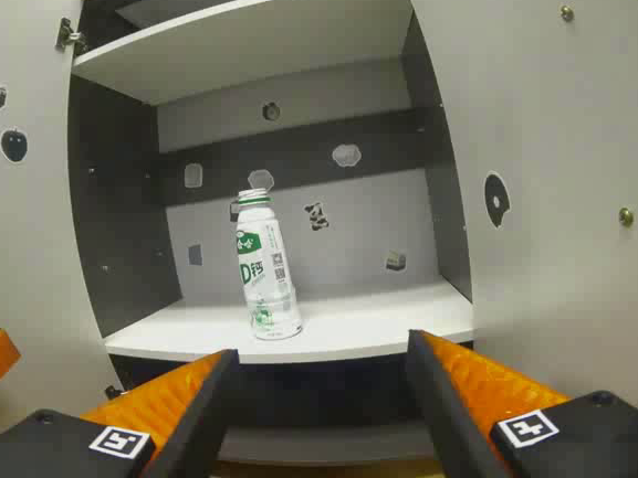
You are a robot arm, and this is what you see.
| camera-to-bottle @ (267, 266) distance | 41.5 centimetres |
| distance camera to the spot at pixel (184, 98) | 62.2 centimetres |
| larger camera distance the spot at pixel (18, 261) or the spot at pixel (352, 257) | the spot at pixel (352, 257) |
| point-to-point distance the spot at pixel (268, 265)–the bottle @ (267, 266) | 0.2 centimetres |
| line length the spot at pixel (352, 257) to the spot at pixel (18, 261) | 52.1 centimetres |
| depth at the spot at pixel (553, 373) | 16.4 centimetres |
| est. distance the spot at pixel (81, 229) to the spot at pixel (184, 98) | 37.8 centimetres |
